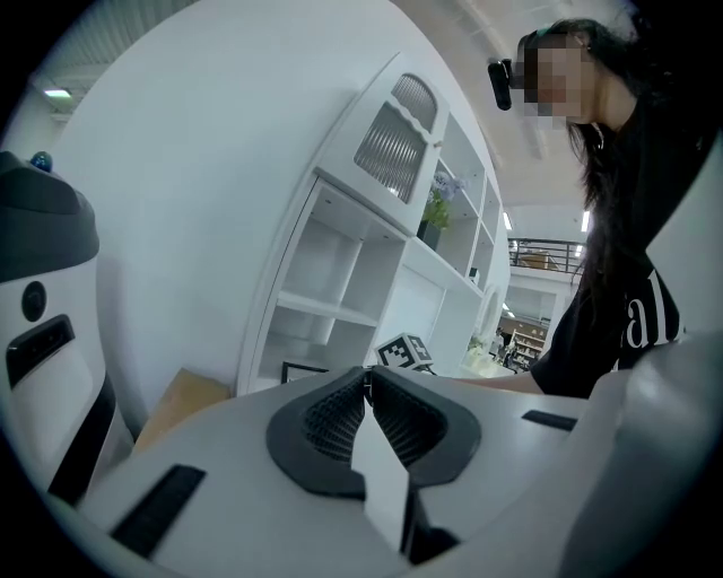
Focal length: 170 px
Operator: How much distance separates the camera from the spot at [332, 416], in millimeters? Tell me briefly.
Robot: Measured from the camera, the spot at [332, 416] is 73mm away.
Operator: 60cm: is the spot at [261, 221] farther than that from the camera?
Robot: No.
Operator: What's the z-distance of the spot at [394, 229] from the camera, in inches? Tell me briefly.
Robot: From the lens, the spot at [394, 229] is about 16.8in away.
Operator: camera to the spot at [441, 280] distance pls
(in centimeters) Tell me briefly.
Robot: In camera coordinates, the spot at [441, 280] has a depth of 83.0cm.
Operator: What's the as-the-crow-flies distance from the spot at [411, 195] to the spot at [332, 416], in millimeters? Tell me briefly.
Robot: The direct distance between the spot at [411, 195] and the spot at [332, 416] works out to 486mm.
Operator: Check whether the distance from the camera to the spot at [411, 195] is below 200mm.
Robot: No.
